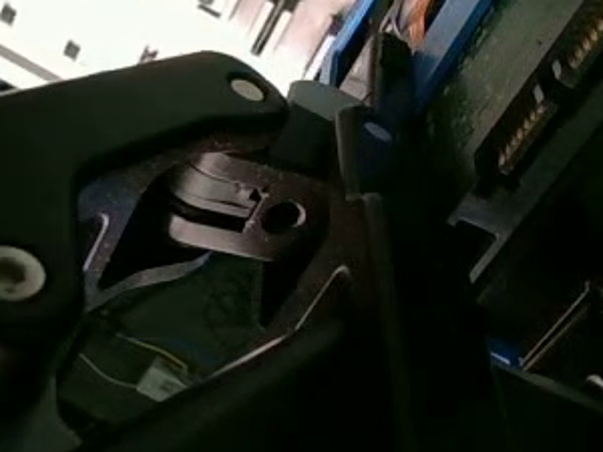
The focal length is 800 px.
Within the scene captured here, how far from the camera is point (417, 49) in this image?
157 mm

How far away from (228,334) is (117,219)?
1.520 meters

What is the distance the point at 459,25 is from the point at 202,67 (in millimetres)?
51

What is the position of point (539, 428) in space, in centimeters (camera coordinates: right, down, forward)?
(2.7, 2.3, 8.7)

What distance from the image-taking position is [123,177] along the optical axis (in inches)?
3.71

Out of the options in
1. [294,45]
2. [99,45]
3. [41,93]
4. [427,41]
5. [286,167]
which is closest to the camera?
[41,93]

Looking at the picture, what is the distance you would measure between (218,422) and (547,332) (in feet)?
0.217

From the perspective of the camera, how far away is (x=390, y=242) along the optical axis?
96 mm

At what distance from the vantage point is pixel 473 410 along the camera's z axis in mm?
78

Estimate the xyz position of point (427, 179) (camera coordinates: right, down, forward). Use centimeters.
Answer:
(1.9, -0.7, 12.1)

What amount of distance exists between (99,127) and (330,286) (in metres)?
0.033

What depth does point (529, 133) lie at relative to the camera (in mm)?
108

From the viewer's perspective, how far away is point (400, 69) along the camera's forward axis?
15.1cm

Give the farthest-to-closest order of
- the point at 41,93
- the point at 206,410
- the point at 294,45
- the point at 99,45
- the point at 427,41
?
the point at 99,45, the point at 294,45, the point at 427,41, the point at 41,93, the point at 206,410

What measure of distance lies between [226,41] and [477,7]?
323 millimetres

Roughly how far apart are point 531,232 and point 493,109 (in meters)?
0.019

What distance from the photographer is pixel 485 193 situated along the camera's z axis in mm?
113

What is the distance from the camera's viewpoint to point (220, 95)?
10.9 cm

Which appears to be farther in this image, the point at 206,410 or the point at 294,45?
the point at 294,45

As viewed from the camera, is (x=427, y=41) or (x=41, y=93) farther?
(x=427, y=41)

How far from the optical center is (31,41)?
1.557 feet

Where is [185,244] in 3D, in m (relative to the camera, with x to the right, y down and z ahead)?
(-0.016, 0.002, 0.113)
